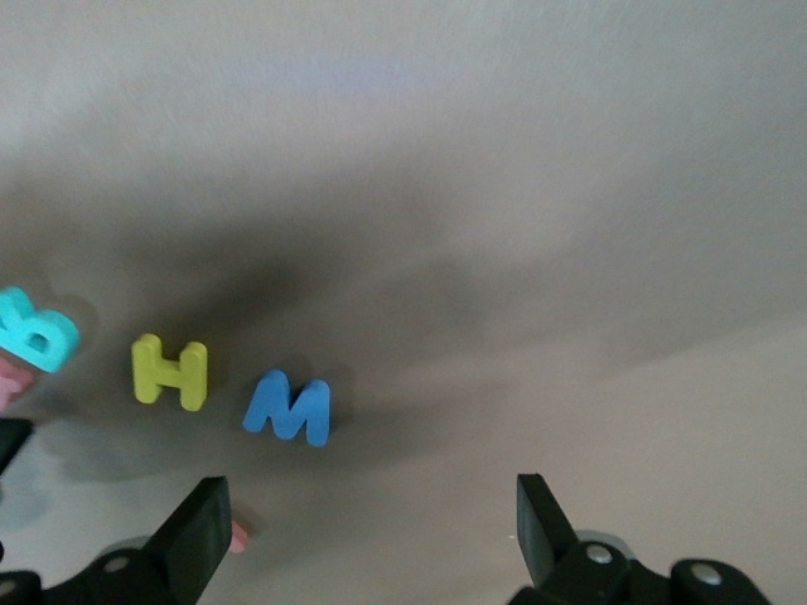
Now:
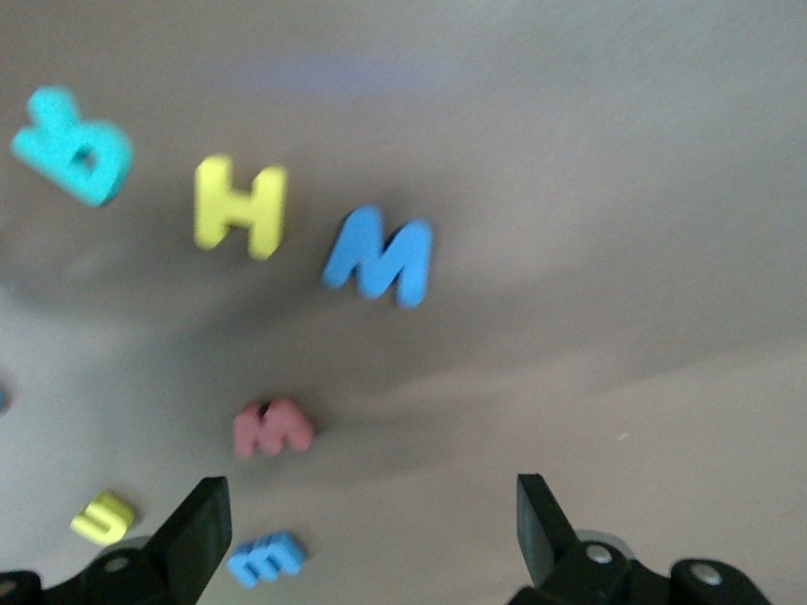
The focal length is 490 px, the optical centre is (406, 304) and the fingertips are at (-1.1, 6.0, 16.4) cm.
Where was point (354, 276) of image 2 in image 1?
[270, 423]
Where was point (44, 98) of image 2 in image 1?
[0, 300]
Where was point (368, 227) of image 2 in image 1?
[276, 388]
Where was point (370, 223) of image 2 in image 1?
[277, 385]
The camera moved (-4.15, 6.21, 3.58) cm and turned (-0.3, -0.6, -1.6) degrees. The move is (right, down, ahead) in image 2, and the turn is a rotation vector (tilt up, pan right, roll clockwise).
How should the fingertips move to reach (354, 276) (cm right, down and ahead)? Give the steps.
In image 1: (270, 423)
Lens distortion: small
With the camera's turn undone = (270, 423) rotated by (0.3, 0.6, 1.6) degrees = (272, 416)
Parallax in y = 416 - 276 = 140 px
Pixels from centre = 416 - 304 = 112 px
Depth = (focal length * move down - pixels from centre * move ahead) / parallax = (490 * 6.21 - 112 * 3.58) / 140 = (3042.9 - 400.96) / 140 = 2641.94 / 140 = 18.9 cm
Right of the camera = (x - centre x) * depth / focal length = (354 - 406) * 18.9 / 490 = -2.0 cm
Down from the camera = (y - centre y) * depth / focal length = (276 - 304) * 18.9 / 490 = -1.1 cm
From the fingertips = (right, down, depth) - fingertips = (-2.0, -1.1, 18.9) - (-1.1, 6.0, 16.4) = (-0.9, -7.1, 2.5) cm
Would the fingertips close on that exact spot? no
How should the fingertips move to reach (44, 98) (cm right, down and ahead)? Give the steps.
In image 1: (0, 300)
Lens distortion: small
With the camera's turn undone = (0, 300) rotated by (0.3, 0.6, 1.6) degrees = (9, 286)
Parallax in y = 286 - 98 = 188 px
Pixels from centre = 286 - 304 = -18 px
Depth = (focal length * move down - pixels from centre * move ahead) / parallax = (490 * 6.21 - (-18) * 3.58) / 188 = (3042.9 - (-64.44)) / 188 = 3107.34 / 188 = 16.5 cm
Right of the camera = (x - centre x) * depth / focal length = (44 - 406) * 16.5 / 490 = -12.2 cm
Down from the camera = (y - centre y) * depth / focal length = (98 - 304) * 16.5 / 490 = -6.9 cm
From the fingertips = (right, down, depth) - fingertips = (-12.2, -6.9, 16.5) - (-1.1, 6.0, 16.4) = (-11.1, -12.9, 0.1) cm
Would the fingertips close on that exact spot? no
